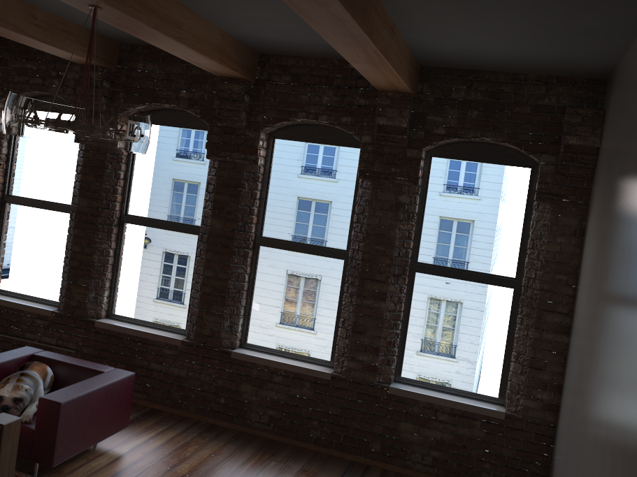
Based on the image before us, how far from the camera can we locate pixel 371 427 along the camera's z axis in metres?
5.34

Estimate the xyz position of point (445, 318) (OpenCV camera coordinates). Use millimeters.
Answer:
(1084, 682, 5292)

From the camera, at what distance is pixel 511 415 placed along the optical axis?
4.99 meters

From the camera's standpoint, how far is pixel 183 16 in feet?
14.0

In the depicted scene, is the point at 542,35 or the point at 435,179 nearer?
the point at 542,35

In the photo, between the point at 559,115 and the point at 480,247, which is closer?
the point at 559,115

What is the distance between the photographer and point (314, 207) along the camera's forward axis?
5.64 m

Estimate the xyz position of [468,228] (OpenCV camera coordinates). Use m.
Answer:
(1.27, -0.08, 5.23)

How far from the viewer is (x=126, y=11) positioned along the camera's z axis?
3675 mm

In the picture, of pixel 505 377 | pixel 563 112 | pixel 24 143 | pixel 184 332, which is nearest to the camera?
pixel 563 112

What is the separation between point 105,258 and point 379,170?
2881 mm

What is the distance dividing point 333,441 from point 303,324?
1.03 m

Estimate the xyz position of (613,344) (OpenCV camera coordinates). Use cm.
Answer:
(142, 51, 299)

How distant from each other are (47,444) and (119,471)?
0.63 metres

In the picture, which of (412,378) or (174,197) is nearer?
(412,378)

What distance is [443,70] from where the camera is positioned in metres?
5.02

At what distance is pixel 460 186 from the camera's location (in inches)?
206

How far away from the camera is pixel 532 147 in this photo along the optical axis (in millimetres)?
4826

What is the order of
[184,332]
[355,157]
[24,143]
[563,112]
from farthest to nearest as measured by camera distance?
[24,143]
[184,332]
[355,157]
[563,112]

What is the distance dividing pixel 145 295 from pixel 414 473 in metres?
3.02

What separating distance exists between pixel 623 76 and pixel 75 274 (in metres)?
5.13

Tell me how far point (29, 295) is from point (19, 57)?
2.46 m

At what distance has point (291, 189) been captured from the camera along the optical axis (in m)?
5.70
